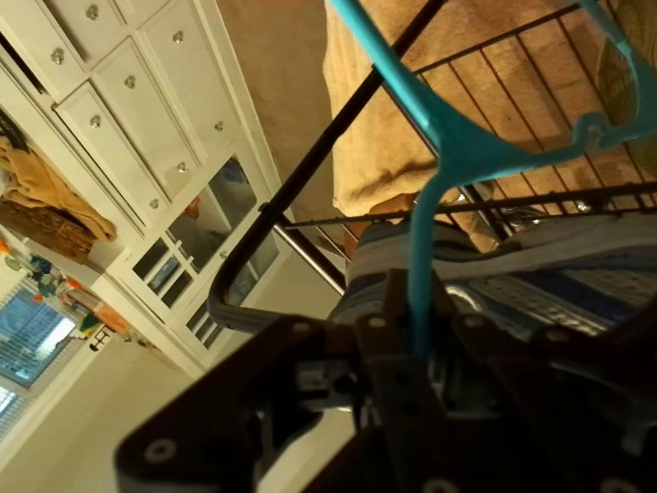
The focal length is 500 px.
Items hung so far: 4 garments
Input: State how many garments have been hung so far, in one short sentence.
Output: 4 garments have been hung so far.
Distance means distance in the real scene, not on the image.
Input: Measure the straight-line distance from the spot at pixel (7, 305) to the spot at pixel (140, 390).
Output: 0.8 meters
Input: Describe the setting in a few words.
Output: Indoor room with white built-in cabinets
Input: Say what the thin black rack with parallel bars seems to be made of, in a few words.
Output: Dark metal wire
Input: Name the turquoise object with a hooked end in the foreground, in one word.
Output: Hanger
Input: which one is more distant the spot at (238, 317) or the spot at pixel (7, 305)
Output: the spot at pixel (7, 305)
